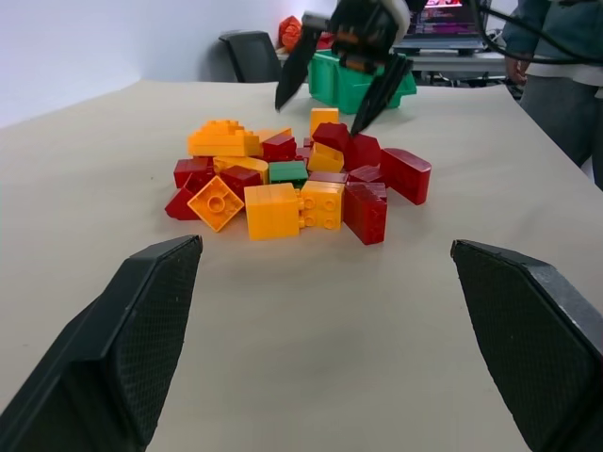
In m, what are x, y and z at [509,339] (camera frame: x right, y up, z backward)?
(0.042, -0.023, -0.075)

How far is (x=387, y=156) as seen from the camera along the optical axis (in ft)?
1.066

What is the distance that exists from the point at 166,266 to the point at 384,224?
0.667 feet

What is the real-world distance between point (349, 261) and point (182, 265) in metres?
0.170

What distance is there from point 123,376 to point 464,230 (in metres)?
0.259

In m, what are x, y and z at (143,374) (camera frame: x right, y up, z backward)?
(-0.028, -0.026, -0.066)

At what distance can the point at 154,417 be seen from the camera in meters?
0.070

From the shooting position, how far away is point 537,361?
6.7 centimetres

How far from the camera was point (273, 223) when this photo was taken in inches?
10.53

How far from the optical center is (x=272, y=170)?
1.027 ft

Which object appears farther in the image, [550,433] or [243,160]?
[243,160]

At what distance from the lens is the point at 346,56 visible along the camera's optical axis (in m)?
0.318

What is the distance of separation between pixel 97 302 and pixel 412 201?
11.09 inches

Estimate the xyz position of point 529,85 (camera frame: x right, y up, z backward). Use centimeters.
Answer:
(56.3, 35.2, -90.3)

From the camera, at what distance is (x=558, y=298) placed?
0.066m

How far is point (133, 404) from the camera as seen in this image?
63 millimetres

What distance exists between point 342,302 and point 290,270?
0.043m

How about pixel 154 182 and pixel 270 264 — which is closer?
pixel 270 264

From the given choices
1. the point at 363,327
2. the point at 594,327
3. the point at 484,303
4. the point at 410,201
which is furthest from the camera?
the point at 410,201

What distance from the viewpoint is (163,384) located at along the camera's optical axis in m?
0.074

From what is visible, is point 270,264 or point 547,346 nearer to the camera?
point 547,346

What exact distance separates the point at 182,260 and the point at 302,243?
180 millimetres

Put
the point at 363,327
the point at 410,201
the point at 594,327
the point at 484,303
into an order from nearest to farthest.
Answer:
the point at 594,327 < the point at 484,303 < the point at 363,327 < the point at 410,201
